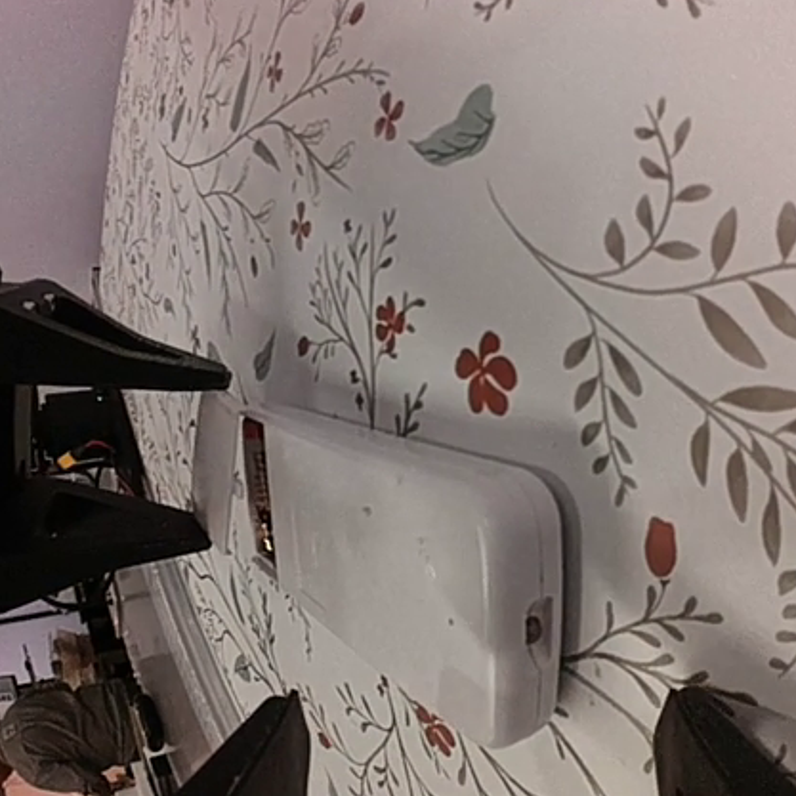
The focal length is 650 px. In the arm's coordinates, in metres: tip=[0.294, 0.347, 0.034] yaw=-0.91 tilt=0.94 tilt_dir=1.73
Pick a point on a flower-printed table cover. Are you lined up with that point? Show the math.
Flower-printed table cover: at (684, 224)
Spot straight below the gripper: (569, 686)
Error right in the picture ~ 0.022 m
Error up in the picture ~ 0.075 m
Picture right, in the arm's axes = (cos(yaw), sin(yaw)) = (cos(-0.91), sin(-0.91)) = (0.614, -0.790)
Picture up, in the arm's axes = (-sin(yaw), cos(yaw)) = (0.790, 0.614)
Move = error right * picture right + error up * picture up = 0.022 * (0.614, -0.790) + 0.075 * (0.790, 0.614) = (0.073, 0.029) m
Target = tip + move = (0.294, 0.347) + (0.073, 0.029) = (0.367, 0.376) m
Length of the move = sqrt(0.073**2 + 0.029**2) = 0.079 m
Lined up (within 0.02 m)? 0.079 >= 0.02, so no
